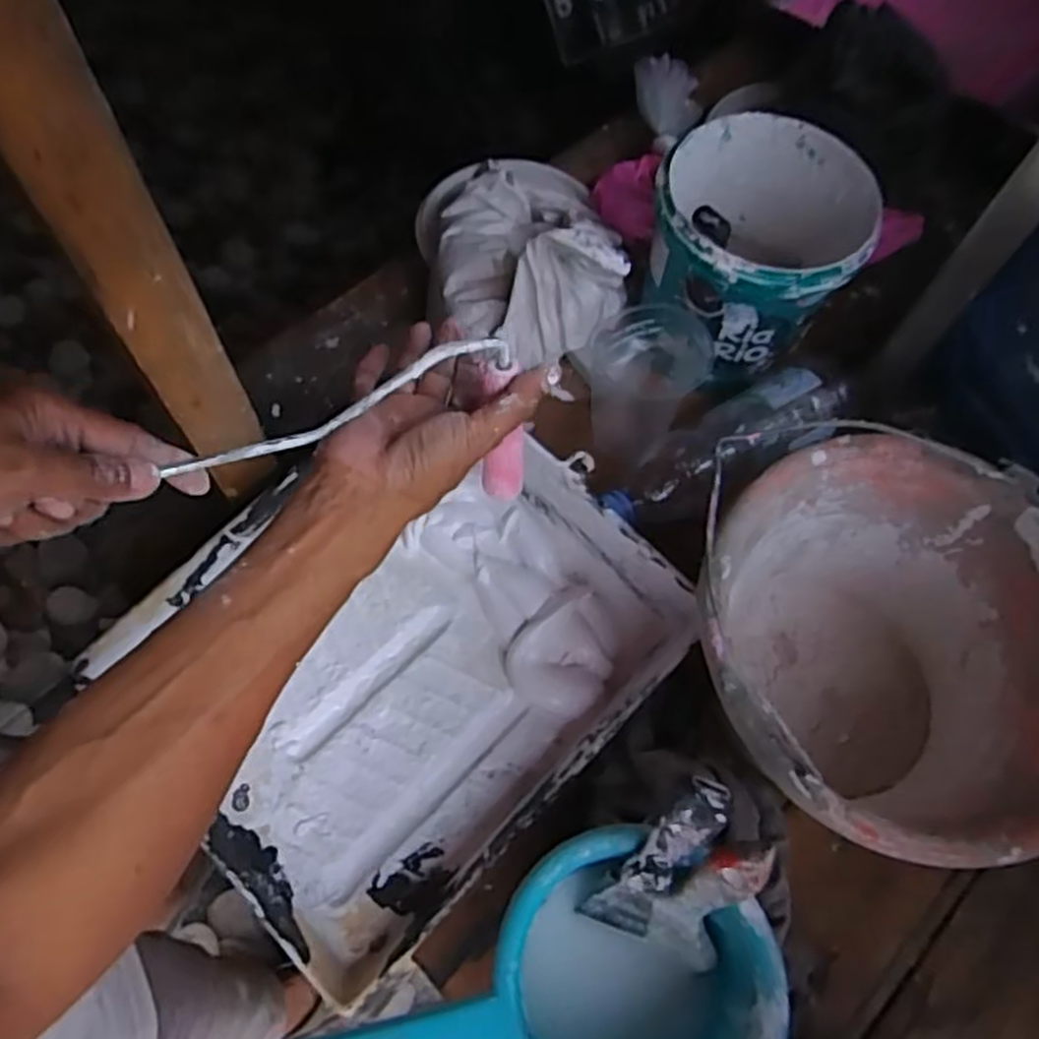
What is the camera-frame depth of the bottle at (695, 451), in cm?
61.0
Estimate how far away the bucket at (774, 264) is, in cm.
63.2
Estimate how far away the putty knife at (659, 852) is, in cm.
40.8
